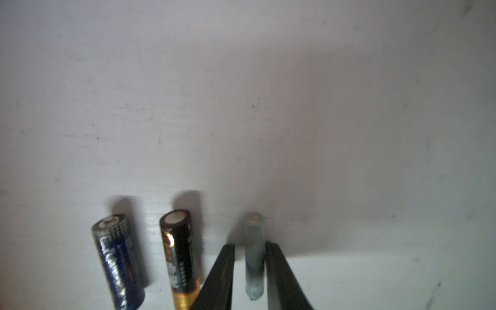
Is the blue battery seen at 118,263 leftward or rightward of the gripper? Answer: The answer is left.
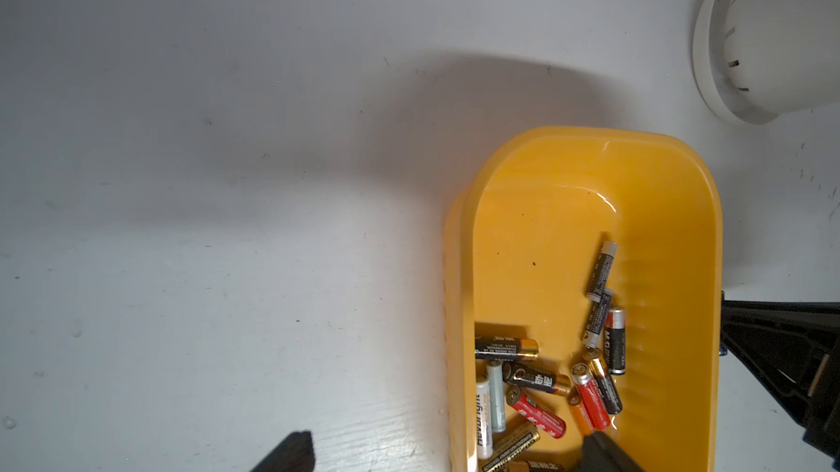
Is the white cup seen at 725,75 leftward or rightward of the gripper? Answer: The answer is right.
